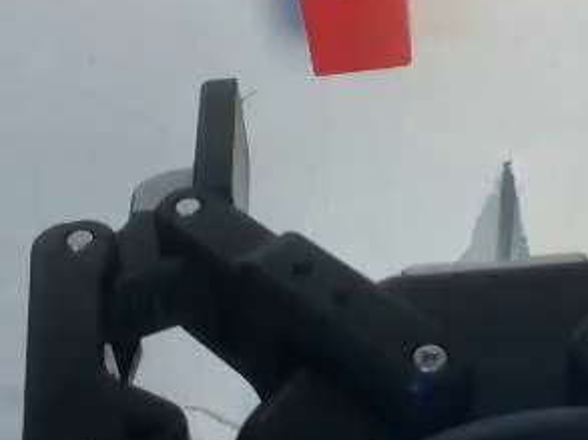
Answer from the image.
<question>What depth would a depth sensor at the camera report for the surface at column 279, row 163 (cm)? A rough figure will do.</question>
<answer>71 centimetres</answer>
<question>Please report the distance between the lens and the surface at column 472, row 141. I need it in cm. A rough figure will do.</question>
<answer>69 centimetres</answer>
<question>For this image, is the surface at column 322, row 101 less than 100 centimetres away from the camera?</question>
<answer>yep</answer>
<question>Estimate depth: the surface at column 281, row 69. I need it in cm. A rough figure will do.</question>
<answer>66 centimetres</answer>
<question>camera to the surface at column 159, row 133 distance pls
I need it in cm. A rough figure will do.</question>
<answer>70 centimetres</answer>
